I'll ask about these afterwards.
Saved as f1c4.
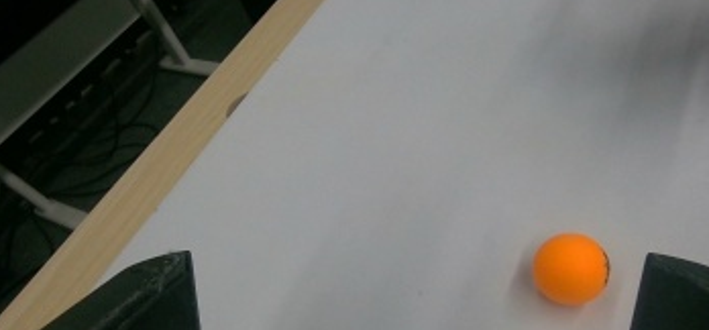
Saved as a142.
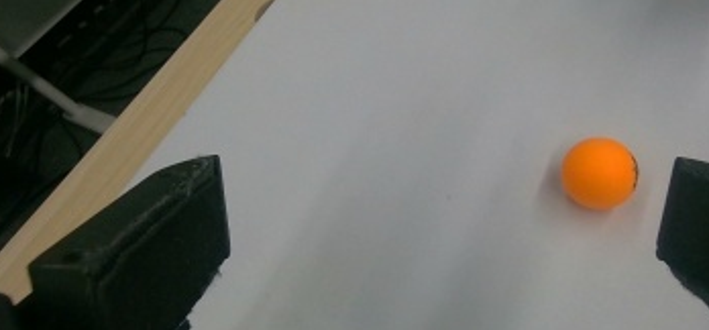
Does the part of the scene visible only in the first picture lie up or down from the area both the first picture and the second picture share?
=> up
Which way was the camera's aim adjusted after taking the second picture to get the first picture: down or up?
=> up
